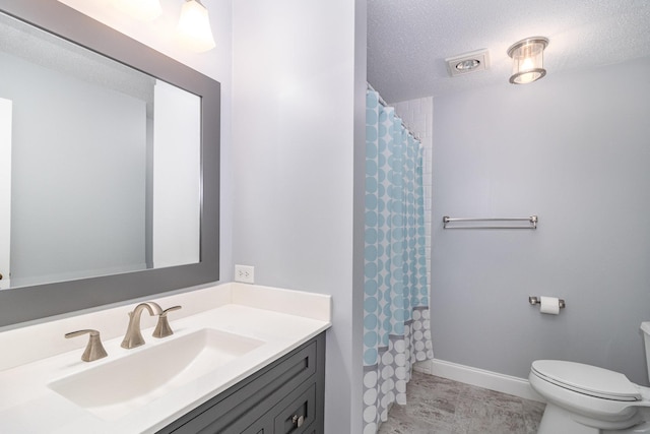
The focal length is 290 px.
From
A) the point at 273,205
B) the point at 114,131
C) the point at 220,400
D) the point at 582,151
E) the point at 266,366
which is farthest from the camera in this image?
the point at 582,151

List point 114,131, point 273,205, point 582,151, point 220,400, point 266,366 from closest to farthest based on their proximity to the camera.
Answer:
point 220,400 < point 266,366 < point 114,131 < point 273,205 < point 582,151

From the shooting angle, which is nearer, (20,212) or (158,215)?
(20,212)

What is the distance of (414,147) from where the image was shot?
2164 mm

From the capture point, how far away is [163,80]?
45.7 inches

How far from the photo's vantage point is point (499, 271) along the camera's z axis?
2143mm

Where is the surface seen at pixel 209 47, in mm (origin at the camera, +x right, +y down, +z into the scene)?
(-462, -679, 1148)

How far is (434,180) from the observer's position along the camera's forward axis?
2385 millimetres

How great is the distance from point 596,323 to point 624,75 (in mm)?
1600

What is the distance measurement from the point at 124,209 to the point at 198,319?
52 cm

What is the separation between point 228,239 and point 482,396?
2.10 m

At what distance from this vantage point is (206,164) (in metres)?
1.33

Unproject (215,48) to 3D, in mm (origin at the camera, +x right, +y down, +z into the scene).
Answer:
(-524, -809, 1376)

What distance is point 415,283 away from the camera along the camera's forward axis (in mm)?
2211

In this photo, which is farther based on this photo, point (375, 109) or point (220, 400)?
point (375, 109)

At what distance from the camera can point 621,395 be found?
4.42 ft

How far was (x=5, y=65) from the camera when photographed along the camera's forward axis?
81 cm

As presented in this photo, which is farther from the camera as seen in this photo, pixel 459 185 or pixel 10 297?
pixel 459 185

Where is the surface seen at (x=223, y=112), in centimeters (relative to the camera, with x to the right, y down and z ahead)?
(-50, -52, 142)

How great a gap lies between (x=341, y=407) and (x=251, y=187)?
1.03m

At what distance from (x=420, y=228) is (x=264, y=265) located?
143 cm

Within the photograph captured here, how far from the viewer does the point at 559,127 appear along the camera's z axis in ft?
6.47

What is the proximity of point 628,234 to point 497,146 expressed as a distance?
3.12 feet
